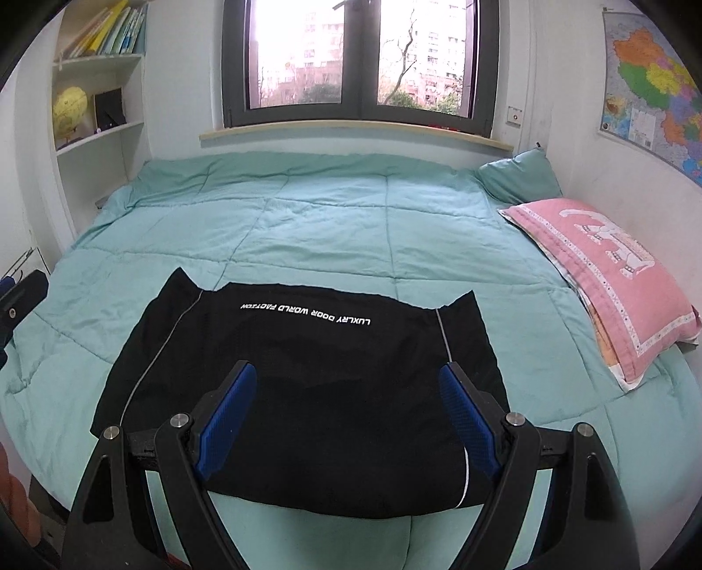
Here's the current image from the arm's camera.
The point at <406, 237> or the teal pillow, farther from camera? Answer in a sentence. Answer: Checking the point at <406, 237> against the teal pillow, the farther from the camera turns out to be the teal pillow.
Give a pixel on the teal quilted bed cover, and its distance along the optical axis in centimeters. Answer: <334, 219>, 75.2 cm
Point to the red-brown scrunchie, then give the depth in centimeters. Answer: I can't answer that: there isn't a red-brown scrunchie in the photo.
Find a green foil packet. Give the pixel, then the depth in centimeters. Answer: I'd need a view that shows the green foil packet, and this one doesn't.
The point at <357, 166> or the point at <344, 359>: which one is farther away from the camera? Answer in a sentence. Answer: Ranking the point at <357, 166> and the point at <344, 359> by depth, the farther comes out as the point at <357, 166>.
